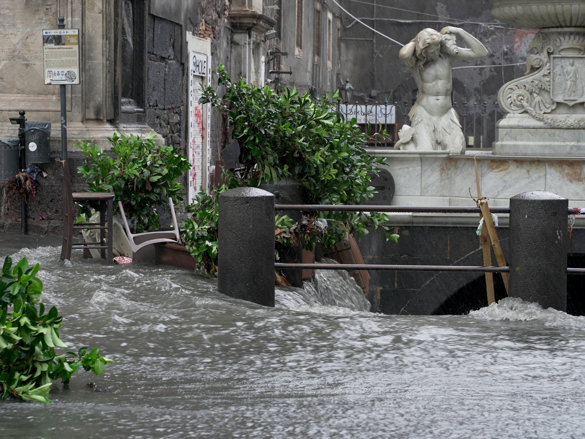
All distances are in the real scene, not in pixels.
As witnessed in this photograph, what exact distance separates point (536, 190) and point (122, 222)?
12.4ft

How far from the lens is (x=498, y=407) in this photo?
321 inches

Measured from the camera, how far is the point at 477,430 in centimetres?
747

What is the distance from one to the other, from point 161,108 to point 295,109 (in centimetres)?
979

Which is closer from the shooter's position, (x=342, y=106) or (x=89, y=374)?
(x=89, y=374)

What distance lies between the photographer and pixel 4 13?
20.2m

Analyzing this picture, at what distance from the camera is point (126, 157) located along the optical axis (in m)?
16.2

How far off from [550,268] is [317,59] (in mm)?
52033

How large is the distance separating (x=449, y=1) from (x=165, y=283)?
57937 mm

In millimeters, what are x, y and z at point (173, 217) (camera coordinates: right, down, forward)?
(-1059, -22, 16225)

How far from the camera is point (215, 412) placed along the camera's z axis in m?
7.94

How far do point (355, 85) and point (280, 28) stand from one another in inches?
817

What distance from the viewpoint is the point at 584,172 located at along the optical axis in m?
21.5

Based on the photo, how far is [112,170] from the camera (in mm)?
16008

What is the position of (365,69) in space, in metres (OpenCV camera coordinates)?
(2.87, -5.93, 71.66)

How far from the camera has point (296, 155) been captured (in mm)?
15803

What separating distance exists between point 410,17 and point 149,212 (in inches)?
2178

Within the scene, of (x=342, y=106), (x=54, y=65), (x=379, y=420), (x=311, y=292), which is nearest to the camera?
(x=379, y=420)

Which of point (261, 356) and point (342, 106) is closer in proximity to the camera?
point (261, 356)

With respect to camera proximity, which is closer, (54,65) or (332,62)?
(54,65)

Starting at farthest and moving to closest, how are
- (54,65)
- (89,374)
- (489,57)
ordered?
(489,57)
(54,65)
(89,374)

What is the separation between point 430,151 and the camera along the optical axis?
2219 cm

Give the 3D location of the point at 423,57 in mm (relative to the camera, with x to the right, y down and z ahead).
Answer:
(1709, -2102, 23578)
